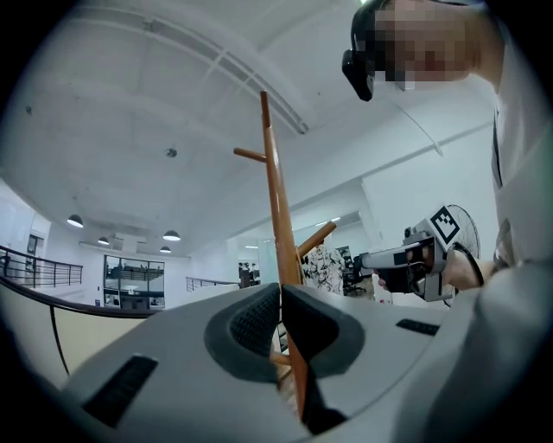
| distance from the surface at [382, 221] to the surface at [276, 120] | 7.5 feet |
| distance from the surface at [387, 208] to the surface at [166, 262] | 27.2 feet |
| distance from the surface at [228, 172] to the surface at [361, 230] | 13.1 feet |
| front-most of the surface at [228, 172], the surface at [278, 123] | the surface at [278, 123] |
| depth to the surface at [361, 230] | 11.1 feet |
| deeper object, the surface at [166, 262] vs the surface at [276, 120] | the surface at [166, 262] |
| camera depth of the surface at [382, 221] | 4.1 feet |
